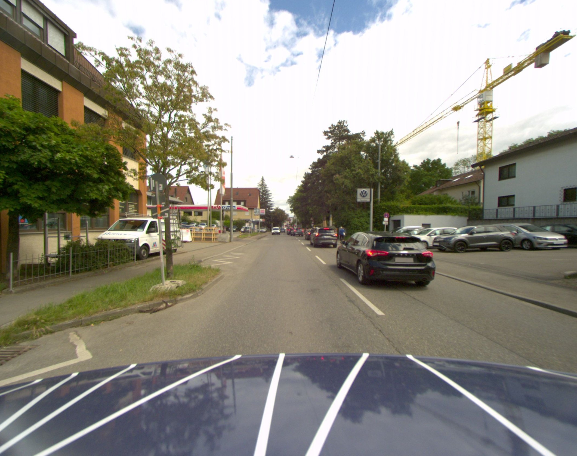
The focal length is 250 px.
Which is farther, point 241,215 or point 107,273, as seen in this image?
point 241,215

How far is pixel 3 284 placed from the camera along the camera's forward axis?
20.1 feet

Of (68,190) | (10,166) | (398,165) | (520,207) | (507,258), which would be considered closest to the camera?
(10,166)

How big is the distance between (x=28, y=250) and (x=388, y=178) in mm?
31222

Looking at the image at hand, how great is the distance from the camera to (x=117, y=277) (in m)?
7.74

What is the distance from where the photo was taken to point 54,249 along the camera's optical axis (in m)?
9.09

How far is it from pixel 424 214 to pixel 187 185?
25.6 metres

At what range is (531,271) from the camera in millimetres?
8765

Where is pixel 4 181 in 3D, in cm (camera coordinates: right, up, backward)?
(-590, 96, -500)

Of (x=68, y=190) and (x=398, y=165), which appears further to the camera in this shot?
(x=398, y=165)

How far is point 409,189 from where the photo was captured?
75.3 m

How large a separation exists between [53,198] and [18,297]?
2.29m

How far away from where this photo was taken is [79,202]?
5.94 meters

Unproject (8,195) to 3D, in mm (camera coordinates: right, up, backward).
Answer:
(-5802, 667, -4972)

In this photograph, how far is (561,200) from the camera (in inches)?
749

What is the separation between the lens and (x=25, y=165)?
187 inches

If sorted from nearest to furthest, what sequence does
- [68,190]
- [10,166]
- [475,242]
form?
[10,166]
[68,190]
[475,242]

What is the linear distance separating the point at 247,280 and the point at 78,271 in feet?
16.4

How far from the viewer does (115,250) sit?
344 inches

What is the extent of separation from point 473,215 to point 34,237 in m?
36.4

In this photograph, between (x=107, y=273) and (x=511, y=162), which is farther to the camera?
(x=511, y=162)

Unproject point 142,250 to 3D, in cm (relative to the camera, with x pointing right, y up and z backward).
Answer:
(-642, -100, -1071)

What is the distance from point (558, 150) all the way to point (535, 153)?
5.56 ft
